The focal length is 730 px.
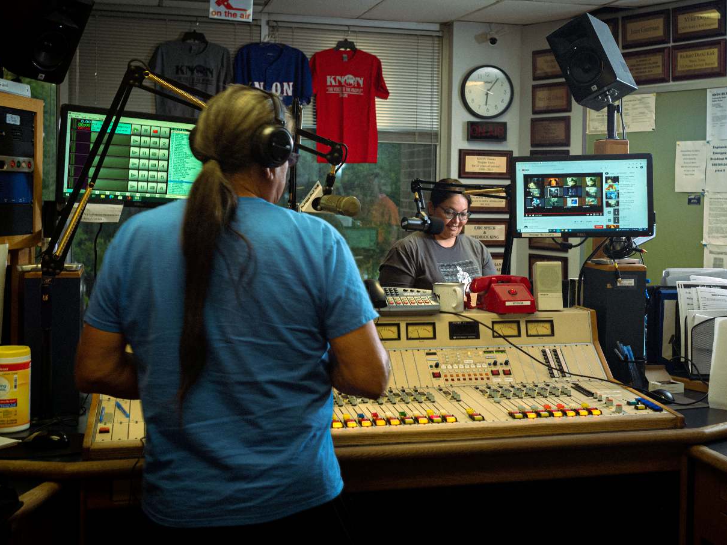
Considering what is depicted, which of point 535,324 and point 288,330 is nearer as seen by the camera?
point 288,330

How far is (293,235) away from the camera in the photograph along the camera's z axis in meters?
1.10

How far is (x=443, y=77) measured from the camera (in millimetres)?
5206

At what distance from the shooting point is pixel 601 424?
1.84 metres

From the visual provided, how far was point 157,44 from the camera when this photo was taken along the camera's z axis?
474 centimetres

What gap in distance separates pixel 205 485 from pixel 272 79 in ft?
13.1

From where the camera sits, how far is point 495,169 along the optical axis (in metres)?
5.17

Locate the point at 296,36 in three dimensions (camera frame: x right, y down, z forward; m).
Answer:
(-0.46, -1.61, 4.96)

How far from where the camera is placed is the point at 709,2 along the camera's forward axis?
4.30 m

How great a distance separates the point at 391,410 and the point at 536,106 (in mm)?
3724

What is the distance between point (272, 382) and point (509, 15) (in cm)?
437

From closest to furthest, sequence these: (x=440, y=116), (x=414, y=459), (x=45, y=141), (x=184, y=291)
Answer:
(x=184, y=291)
(x=414, y=459)
(x=45, y=141)
(x=440, y=116)

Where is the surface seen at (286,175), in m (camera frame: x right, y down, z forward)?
(-0.13, -0.17, 1.25)

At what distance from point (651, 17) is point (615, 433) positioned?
3524mm

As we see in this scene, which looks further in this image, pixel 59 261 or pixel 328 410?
pixel 59 261

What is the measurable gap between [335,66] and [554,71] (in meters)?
1.49

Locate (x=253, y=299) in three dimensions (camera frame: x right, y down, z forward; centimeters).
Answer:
(-16, 4, 108)

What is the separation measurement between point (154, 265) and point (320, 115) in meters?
3.99

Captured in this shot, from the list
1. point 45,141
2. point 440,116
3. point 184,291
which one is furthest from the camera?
point 440,116

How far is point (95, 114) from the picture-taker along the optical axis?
210 cm

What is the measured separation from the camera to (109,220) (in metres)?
2.20

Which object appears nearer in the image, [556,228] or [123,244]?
[123,244]

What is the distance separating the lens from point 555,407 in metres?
1.90
